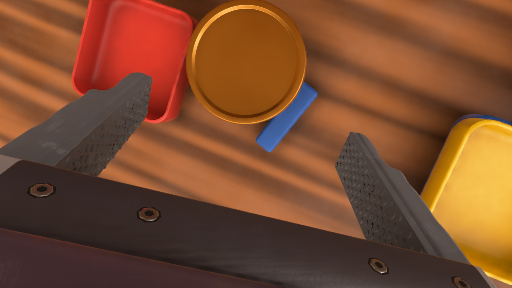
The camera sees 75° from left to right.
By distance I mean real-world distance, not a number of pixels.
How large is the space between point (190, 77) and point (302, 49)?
0.281 ft

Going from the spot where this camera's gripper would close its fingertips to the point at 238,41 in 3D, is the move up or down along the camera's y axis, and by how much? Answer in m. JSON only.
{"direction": "up", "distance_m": 0.064}

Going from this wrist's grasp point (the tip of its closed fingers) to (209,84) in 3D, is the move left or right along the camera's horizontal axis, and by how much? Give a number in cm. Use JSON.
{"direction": "left", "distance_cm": 3.1}

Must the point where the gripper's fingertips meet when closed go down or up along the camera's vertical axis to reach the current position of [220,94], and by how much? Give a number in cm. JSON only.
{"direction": "up", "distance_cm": 2.6}

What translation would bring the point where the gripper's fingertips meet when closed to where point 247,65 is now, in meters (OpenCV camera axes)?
(-0.002, -0.046, 0.058)

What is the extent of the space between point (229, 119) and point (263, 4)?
85 millimetres

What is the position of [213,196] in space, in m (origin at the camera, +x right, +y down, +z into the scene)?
(-0.041, 0.050, 0.320)

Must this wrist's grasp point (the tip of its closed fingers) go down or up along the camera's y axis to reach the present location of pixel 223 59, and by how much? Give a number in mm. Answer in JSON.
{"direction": "up", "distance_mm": 51}

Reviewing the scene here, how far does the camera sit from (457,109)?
27.0 centimetres

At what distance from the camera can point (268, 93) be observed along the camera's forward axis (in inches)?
9.58

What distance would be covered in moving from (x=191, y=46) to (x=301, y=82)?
8.6 centimetres

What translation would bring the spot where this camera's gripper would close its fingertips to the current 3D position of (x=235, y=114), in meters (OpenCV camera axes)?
(-0.012, -0.011, 0.065)

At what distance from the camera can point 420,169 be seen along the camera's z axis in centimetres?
28.1

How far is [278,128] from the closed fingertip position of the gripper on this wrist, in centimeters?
10.1

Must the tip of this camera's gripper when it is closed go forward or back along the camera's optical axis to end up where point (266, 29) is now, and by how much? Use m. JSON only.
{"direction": "forward", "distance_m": 0.052}

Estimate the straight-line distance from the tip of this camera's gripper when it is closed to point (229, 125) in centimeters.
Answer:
12.4

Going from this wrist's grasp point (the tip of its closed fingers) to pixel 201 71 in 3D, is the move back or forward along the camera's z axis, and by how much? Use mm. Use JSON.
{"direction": "forward", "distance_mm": 66}

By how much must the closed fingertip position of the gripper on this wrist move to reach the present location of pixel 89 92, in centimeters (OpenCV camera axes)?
(-6.3, -1.0, -5.2)

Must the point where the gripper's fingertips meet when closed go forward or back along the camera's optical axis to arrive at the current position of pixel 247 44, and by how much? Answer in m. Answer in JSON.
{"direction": "forward", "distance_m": 0.056}

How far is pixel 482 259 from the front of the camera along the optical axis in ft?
0.804
